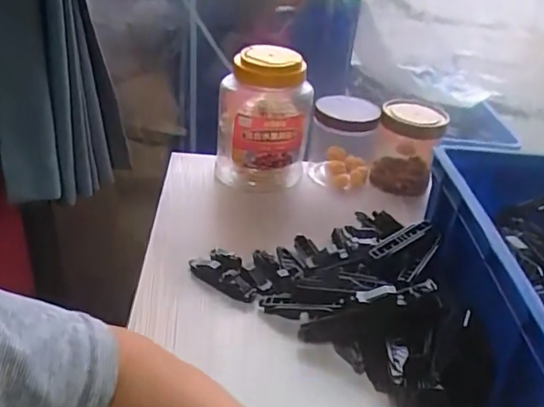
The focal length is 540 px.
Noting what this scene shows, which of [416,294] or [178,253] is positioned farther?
[178,253]

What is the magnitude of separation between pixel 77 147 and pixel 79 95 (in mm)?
77

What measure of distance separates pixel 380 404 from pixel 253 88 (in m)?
0.353

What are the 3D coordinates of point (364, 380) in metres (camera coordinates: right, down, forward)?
(0.078, 0.149, 0.451)

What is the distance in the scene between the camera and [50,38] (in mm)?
664

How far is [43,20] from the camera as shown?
647 millimetres

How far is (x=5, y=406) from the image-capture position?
0.249m

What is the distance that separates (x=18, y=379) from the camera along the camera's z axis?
25.3 centimetres

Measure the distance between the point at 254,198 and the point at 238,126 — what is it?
0.111 meters

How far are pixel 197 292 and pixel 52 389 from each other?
0.274 meters

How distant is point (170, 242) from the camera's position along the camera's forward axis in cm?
55.7

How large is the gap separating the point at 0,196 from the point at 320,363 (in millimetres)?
510

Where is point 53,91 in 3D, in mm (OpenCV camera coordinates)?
(-289, -148, 707)

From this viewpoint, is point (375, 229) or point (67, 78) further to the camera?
point (67, 78)

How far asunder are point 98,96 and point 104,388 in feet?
1.821

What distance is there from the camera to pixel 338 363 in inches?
18.21

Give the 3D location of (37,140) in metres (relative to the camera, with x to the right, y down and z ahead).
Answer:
(-0.328, -0.089, 0.749)

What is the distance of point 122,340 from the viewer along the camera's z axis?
12.27 inches

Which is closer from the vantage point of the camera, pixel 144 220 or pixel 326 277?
pixel 326 277

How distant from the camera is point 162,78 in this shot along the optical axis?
0.955 m

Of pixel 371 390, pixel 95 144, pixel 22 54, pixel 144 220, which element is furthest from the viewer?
pixel 144 220

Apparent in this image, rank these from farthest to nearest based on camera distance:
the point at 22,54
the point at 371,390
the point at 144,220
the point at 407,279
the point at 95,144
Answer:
the point at 144,220 → the point at 95,144 → the point at 22,54 → the point at 407,279 → the point at 371,390

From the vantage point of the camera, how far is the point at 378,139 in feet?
2.316
